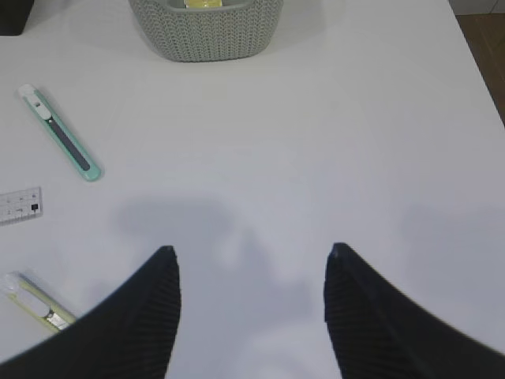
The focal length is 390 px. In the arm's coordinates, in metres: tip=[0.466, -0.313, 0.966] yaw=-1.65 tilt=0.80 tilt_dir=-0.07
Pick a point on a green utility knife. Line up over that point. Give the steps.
Green utility knife: pixel (37, 103)
Spot straight below the gripper: (247, 299)
Gap right in the picture ≈ -0.196 m
Gap up in the picture ≈ 0.180 m
Picture right, in the arm's axes = (cos(yaw), sin(yaw)) = (cos(-1.65), sin(-1.65)) = (-0.079, -0.997)
Picture up, in the arm's axes = (-sin(yaw), cos(yaw)) = (0.997, -0.079)
Move = gap right × picture right + gap up × picture up = -0.196 × (-0.079, -0.997) + 0.180 × (0.997, -0.079) = (0.195, 0.181) m
Target = tip + move = (0.466, -0.313) + (0.195, 0.181) = (0.661, -0.132) m
Length of the move = √(0.195² + 0.181²) = 0.266 m
Lined up before the move (within 0.02 m)? 0.266 ≥ 0.02, so no
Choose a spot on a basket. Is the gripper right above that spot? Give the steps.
Basket: pixel (233, 31)
Spot straight below the gripper: (247, 299)
Gap right in the picture ≈ -0.011 m
Gap up in the picture ≈ 0.236 m
Picture right, in the arm's axes = (cos(yaw), sin(yaw)) = (cos(-1.65), sin(-1.65)) = (-0.079, -0.997)
Picture up, in the arm's axes = (-sin(yaw), cos(yaw)) = (0.997, -0.079)
Move = gap right × picture right + gap up × picture up = -0.011 × (-0.079, -0.997) + 0.236 × (0.997, -0.079) = (0.236, -0.008) m
Target = tip + move = (0.466, -0.313) + (0.236, -0.008) = (0.702, -0.321) m
Length of the move = √(0.236² + (-0.008)²) = 0.236 m
Lined up (within 0.02 m)? 0.236 ≥ 0.02, so no
